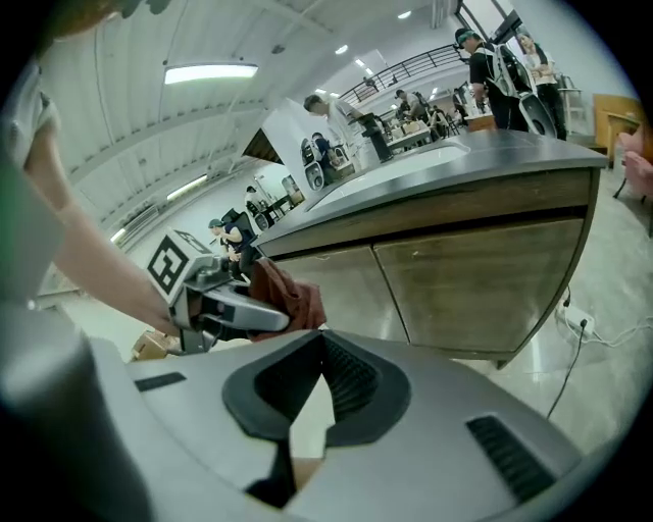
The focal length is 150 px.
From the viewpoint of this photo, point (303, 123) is 257.6 centimetres away.
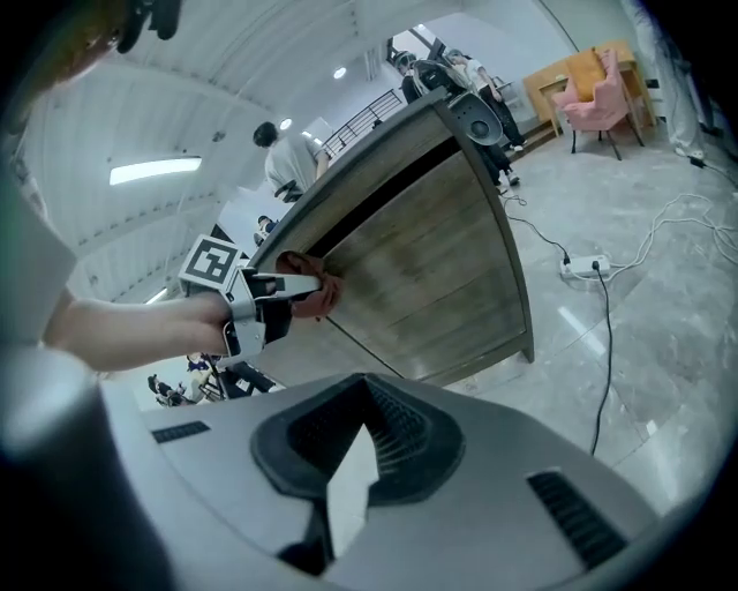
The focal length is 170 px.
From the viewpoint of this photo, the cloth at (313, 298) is 24.9 centimetres away.
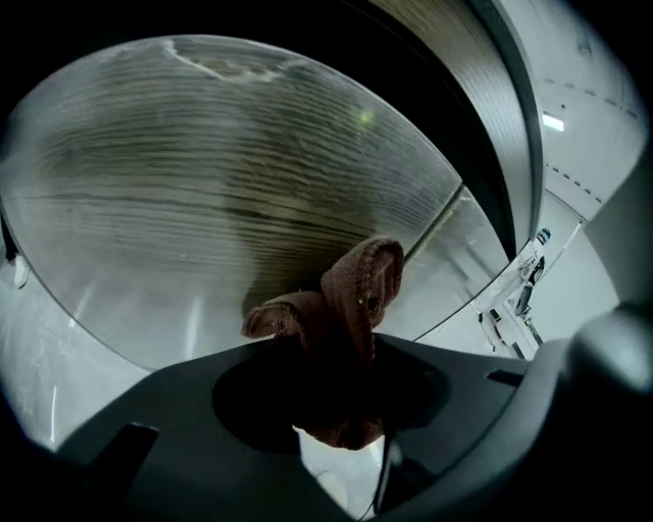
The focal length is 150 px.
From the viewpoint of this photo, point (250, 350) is 7.0 centimetres away.
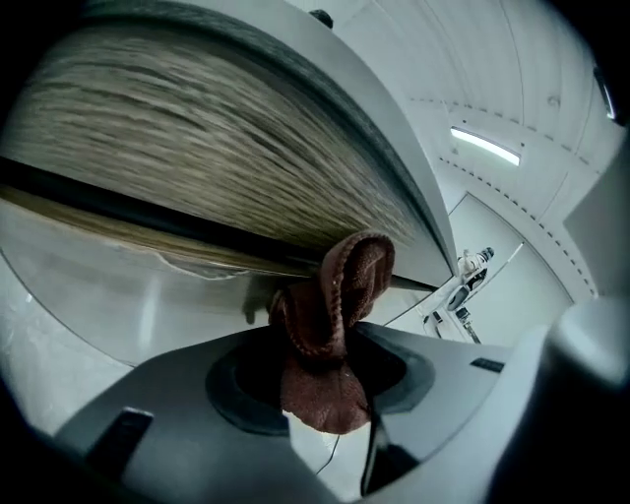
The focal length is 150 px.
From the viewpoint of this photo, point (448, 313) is 227.7 centimetres away.
